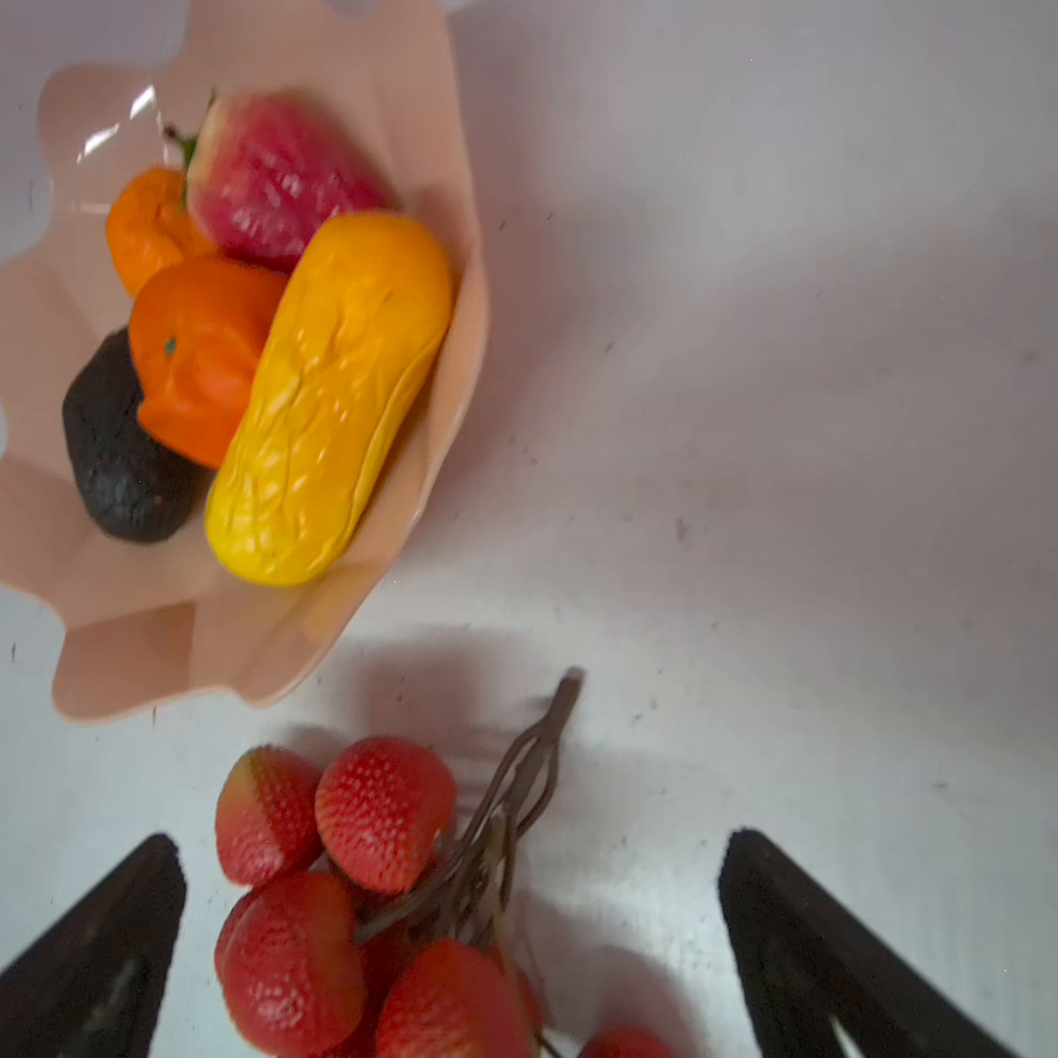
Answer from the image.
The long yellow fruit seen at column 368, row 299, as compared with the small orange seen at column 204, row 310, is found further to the right in the image.
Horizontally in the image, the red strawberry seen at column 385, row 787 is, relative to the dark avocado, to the right.
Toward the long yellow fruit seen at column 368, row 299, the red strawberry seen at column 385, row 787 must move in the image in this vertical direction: up.
